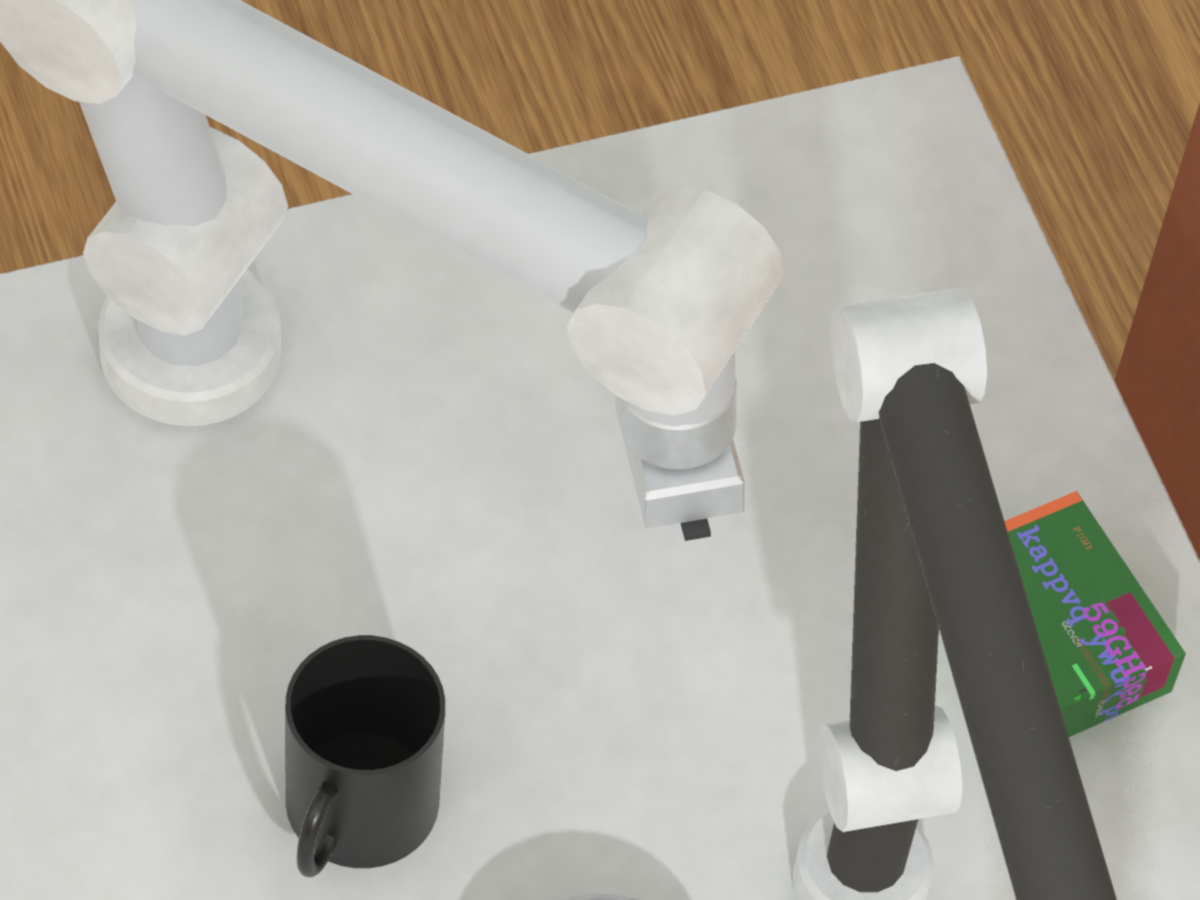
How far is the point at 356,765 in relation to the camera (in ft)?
7.711

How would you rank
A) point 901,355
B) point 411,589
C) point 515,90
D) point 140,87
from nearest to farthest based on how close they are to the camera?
1. point 901,355
2. point 140,87
3. point 411,589
4. point 515,90

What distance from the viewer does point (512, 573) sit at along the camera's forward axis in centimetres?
243.3

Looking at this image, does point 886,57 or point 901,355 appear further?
point 886,57

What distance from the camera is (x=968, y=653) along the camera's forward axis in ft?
6.376

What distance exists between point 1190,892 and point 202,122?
2.380 feet

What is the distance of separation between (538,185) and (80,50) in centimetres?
26.5

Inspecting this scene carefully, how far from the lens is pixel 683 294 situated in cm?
215.4

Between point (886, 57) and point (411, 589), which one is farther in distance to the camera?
point (886, 57)

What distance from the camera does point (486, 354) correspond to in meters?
2.519

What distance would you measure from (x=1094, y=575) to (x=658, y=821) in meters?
0.302

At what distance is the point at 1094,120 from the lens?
366.6cm

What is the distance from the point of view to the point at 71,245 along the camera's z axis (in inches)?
138.46

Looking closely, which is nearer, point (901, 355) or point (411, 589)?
point (901, 355)

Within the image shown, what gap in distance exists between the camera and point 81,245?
3.518 m

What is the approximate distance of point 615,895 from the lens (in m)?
2.275

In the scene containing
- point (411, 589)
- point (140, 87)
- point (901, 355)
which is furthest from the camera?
point (411, 589)

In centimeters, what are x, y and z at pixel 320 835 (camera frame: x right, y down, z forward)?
(-15.9, 22.0, 229.8)

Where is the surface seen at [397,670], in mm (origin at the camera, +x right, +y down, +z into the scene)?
(-115, 125, 2293)

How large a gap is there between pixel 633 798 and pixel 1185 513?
83.1 centimetres

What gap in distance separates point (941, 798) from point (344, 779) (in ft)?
1.080

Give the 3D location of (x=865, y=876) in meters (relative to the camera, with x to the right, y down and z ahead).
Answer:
(0.150, 0.241, 2.275)

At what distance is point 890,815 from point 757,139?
1.933 ft
